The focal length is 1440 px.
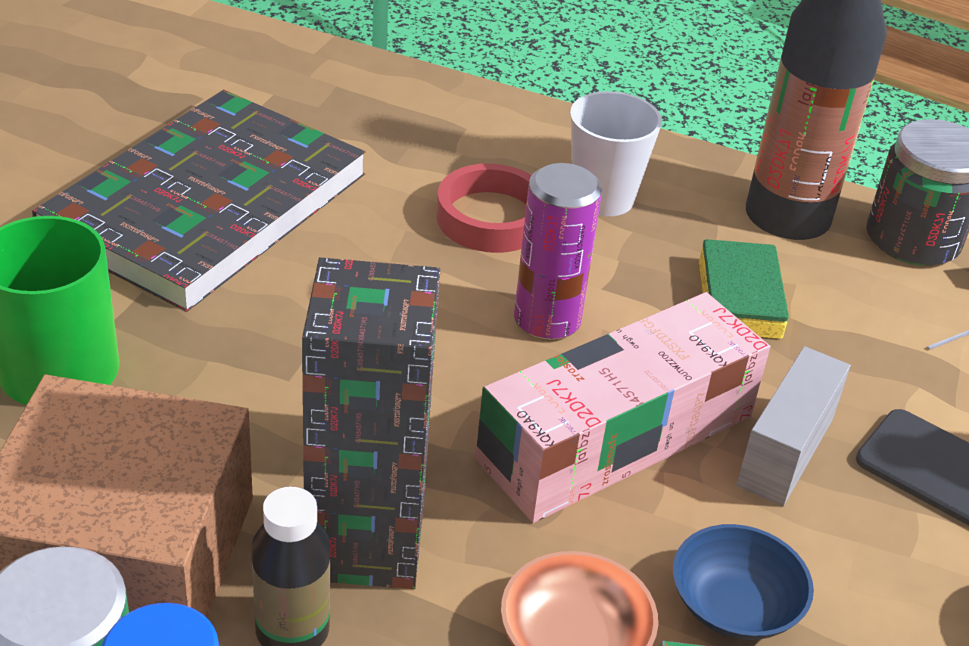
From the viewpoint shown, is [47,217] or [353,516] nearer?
[353,516]

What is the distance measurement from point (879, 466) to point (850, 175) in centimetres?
161.9

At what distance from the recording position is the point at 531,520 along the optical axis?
3.160ft

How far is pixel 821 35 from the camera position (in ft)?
3.638

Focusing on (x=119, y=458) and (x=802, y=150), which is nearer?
(x=119, y=458)

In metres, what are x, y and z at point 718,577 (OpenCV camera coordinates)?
(0.152, 0.166, 0.936)

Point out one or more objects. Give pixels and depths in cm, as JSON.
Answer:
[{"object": "box", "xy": [369, 414], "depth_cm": 81.3}]

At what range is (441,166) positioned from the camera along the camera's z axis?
50.04 inches

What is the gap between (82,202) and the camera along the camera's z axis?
3.784 ft

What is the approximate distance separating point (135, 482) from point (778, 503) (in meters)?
0.435

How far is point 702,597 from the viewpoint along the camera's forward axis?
922 millimetres

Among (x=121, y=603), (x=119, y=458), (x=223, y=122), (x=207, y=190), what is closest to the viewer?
(x=121, y=603)

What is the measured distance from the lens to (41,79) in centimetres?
132.9

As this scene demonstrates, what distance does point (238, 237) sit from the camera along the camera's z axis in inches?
44.66

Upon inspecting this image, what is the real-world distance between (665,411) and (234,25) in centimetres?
68.5

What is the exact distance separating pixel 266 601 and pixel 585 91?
1.982 m

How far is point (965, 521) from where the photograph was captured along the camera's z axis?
0.990 m

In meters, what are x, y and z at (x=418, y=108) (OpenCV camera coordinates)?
(-0.062, -0.200, 1.340)
